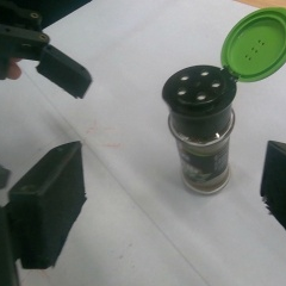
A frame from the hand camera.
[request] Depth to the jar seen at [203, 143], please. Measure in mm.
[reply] Around 155 mm
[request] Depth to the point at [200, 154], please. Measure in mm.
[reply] Around 164 mm
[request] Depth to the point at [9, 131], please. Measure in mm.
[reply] Around 320 mm
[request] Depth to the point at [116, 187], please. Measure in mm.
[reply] Around 240 mm
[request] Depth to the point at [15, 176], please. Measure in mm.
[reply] Around 276 mm
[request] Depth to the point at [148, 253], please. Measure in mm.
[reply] Around 200 mm
